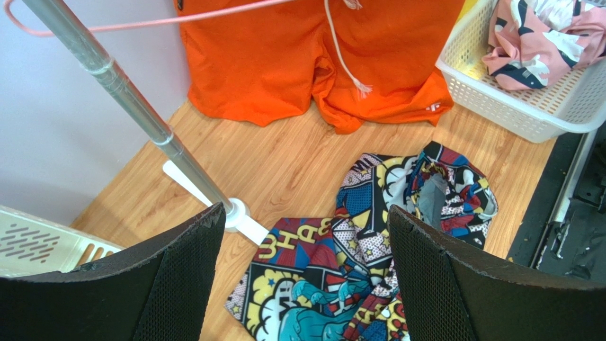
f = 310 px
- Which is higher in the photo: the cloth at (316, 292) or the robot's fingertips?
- The robot's fingertips.
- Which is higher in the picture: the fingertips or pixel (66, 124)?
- Pixel (66, 124).
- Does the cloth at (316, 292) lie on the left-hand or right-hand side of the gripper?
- Right.
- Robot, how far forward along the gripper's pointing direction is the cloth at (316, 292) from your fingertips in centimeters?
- About 7.5 centimetres.
